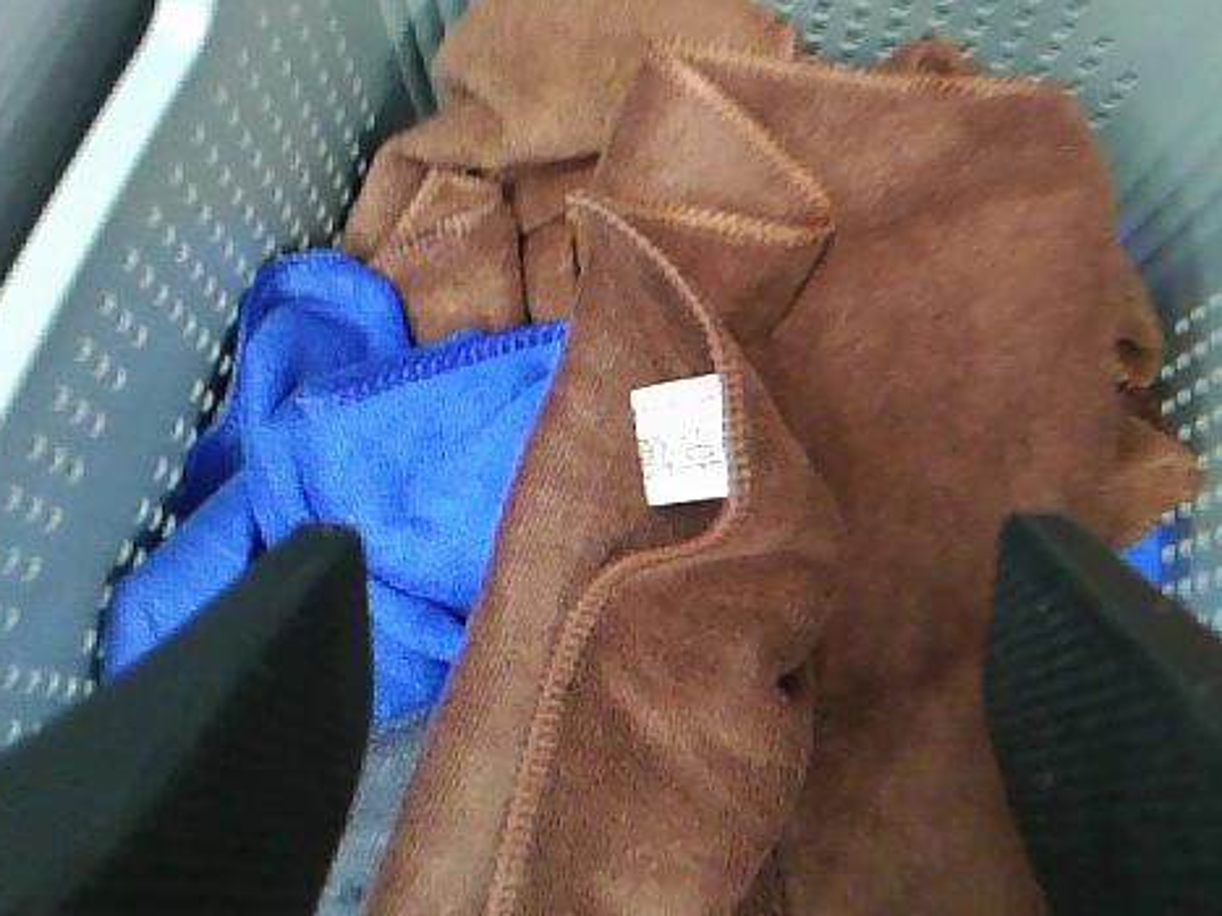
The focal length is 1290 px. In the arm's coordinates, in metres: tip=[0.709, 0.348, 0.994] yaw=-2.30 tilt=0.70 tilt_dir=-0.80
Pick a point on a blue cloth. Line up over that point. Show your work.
Blue cloth: pixel (341, 435)
Going straight down, the gripper lands at: (611, 676)
Gap right in the image ≈ -0.064 m
Gap up in the image ≈ 0.054 m
Image right, in the arm's axes = (cos(yaw), sin(yaw)) = (cos(-2.30), sin(-2.30)) = (-0.666, -0.746)
Image up, in the arm's axes = (-sin(yaw), cos(yaw)) = (0.746, -0.666)
Move = gap right · image right + gap up · image up = -0.064 · (-0.666, -0.746) + 0.054 · (0.746, -0.666) = (0.083, 0.012) m
Target = tip + move = (0.709, 0.348) + (0.083, 0.012) = (0.792, 0.360) m
Distance to move = √(0.083² + 0.012²) = 0.084 m
Lined up before the move (within 0.02 m)? 0.084 ≥ 0.02, so no
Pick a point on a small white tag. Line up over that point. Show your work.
Small white tag: pixel (681, 440)
Going straight down, the gripper lands at: (611, 676)
Gap right in the image ≈ 0.013 m
Gap up in the image ≈ 0.047 m
Image right, in the arm's axes = (cos(yaw), sin(yaw)) = (cos(-2.30), sin(-2.30)) = (-0.666, -0.746)
Image up, in the arm's axes = (-sin(yaw), cos(yaw)) = (0.746, -0.666)
Move = gap right · image right + gap up · image up = 0.013 · (-0.666, -0.746) + 0.047 · (0.746, -0.666) = (0.026, -0.041) m
Target = tip + move = (0.709, 0.348) + (0.026, -0.041) = (0.735, 0.307) m
Distance to move = √(0.026² + (-0.041)²) = 0.049 m
Lined up before the move (within 0.02 m)? 0.049 ≥ 0.02, so no
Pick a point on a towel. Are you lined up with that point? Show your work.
Towel: pixel (890, 331)
Going straight down, the gripper lands at: (611, 676)
Gap right in the image ≈ 0.071 m
Gap up in the image ≈ 0.087 m
Image right, in the arm's axes = (cos(yaw), sin(yaw)) = (cos(-2.30), sin(-2.30)) = (-0.666, -0.746)
Image up, in the arm's axes = (-sin(yaw), cos(yaw)) = (0.746, -0.666)
Move = gap right · image right + gap up · image up = 0.071 · (-0.666, -0.746) + 0.087 · (0.746, -0.666) = (0.018, -0.111) m
Target = tip + move = (0.709, 0.348) + (0.018, -0.111) = (0.727, 0.237) m
Distance to move = √(0.018² + (-0.111)²) = 0.112 m
Lined up (within 0.02 m)? 0.112 ≥ 0.02, so no
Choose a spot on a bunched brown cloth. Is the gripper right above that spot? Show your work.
Bunched brown cloth: pixel (511, 137)
Going straight down, the gripper lands at: (611, 676)
Gap right in the image ≈ -0.030 m
Gap up in the image ≈ 0.138 m
Image right, in the arm's axes = (cos(yaw), sin(yaw)) = (cos(-2.30), sin(-2.30)) = (-0.666, -0.746)
Image up, in the arm's axes = (-sin(yaw), cos(yaw)) = (0.746, -0.666)
Move = gap right · image right + gap up · image up = -0.030 · (-0.666, -0.746) + 0.138 · (0.746, -0.666) = (0.123, -0.070) m
Target = tip + move = (0.709, 0.348) + (0.123, -0.070) = (0.832, 0.278) m
Distance to move = √(0.123² + (-0.070)²) = 0.142 m
Lined up (within 0.02 m)? 0.142 ≥ 0.02, so no
